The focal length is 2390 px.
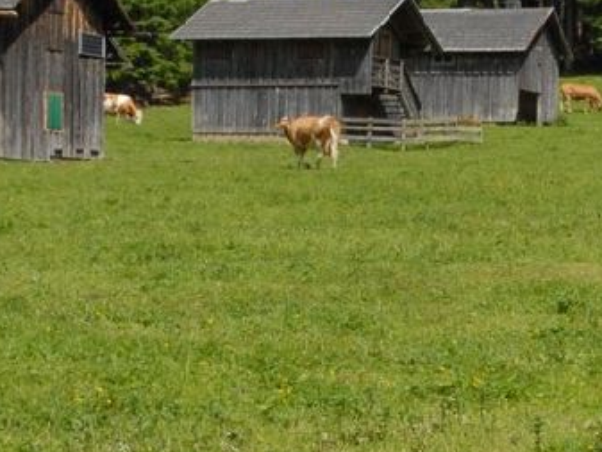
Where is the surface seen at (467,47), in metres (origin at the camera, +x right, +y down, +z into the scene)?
(4.72, -5.05, 67.54)

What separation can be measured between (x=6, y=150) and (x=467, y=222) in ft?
53.1

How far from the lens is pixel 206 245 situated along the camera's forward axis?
2493 centimetres

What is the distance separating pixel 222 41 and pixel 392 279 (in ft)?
120

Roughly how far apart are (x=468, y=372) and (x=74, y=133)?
28826mm

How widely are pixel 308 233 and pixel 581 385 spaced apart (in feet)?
37.9

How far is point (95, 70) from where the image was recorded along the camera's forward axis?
4488 centimetres

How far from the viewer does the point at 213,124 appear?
192 ft

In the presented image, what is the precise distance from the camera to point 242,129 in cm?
5833

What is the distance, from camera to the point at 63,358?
54.8ft

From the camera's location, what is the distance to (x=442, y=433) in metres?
13.3

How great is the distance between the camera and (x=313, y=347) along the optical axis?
17.0 meters

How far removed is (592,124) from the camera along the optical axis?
212 ft

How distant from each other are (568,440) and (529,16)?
5607 centimetres

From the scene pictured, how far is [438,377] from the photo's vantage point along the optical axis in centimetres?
1551

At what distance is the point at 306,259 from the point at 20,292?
3.68 metres

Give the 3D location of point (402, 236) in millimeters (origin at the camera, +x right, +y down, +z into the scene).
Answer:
(1120, 117, 26059)

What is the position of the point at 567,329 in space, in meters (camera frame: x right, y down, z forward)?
(2.00, 0.78, 17.86)
